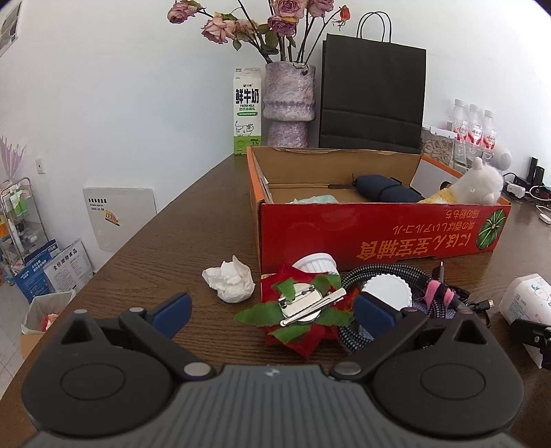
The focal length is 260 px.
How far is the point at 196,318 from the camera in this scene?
182 millimetres

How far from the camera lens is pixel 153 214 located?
2.994 ft

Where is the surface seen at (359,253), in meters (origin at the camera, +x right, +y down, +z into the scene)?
(0.076, 0.020, 0.221)

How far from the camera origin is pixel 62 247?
3.775ft

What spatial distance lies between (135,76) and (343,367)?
0.959 meters

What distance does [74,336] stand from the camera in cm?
6.6

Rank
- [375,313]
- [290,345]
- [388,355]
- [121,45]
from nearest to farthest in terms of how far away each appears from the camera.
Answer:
[388,355]
[375,313]
[290,345]
[121,45]

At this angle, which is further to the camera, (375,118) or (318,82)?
(318,82)

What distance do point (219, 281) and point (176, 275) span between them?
52mm

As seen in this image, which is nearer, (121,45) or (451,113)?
(451,113)

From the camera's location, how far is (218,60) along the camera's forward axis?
0.621 meters

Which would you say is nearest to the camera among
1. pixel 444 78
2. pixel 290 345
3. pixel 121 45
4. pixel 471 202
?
pixel 290 345

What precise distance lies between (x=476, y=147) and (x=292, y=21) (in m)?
0.605

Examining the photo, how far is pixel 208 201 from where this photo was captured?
37.7 cm

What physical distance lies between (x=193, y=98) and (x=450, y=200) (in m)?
0.732

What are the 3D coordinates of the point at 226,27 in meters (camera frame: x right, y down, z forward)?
(-0.096, -0.417, 0.401)

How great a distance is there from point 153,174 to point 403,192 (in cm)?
80.6

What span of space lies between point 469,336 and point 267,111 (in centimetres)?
61.9

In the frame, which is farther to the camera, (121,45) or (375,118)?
(121,45)

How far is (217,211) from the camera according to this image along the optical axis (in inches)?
13.70

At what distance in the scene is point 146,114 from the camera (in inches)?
28.73

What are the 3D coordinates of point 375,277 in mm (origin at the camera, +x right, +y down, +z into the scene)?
(75, 34, 177)

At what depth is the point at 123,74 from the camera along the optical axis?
2.176 ft
